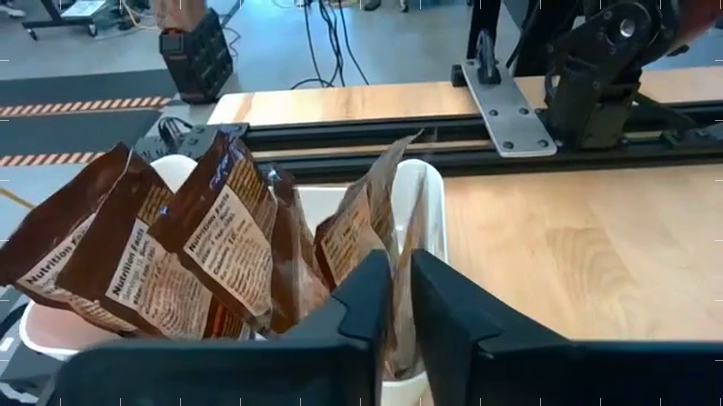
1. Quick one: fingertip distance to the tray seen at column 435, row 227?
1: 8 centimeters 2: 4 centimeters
1: 8 centimeters
